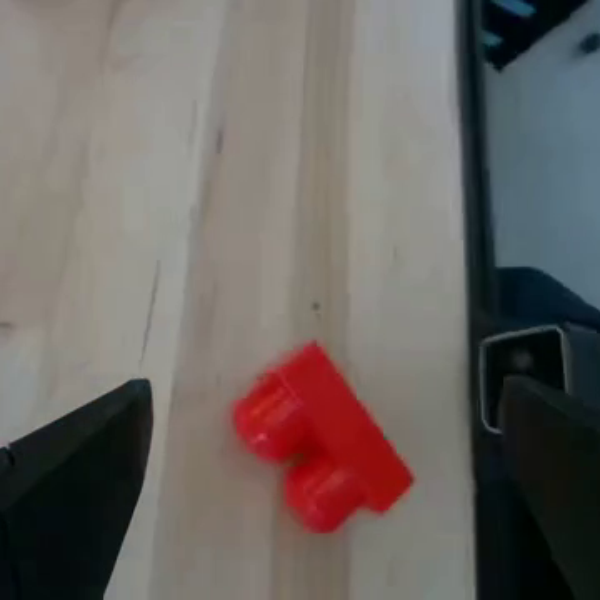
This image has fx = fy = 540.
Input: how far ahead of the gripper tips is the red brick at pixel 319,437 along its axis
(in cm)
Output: 6.3 centimeters
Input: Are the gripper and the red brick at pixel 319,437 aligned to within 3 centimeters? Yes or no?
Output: no
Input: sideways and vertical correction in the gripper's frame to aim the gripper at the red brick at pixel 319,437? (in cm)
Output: right by 0.3 centimeters and down by 5.1 centimeters
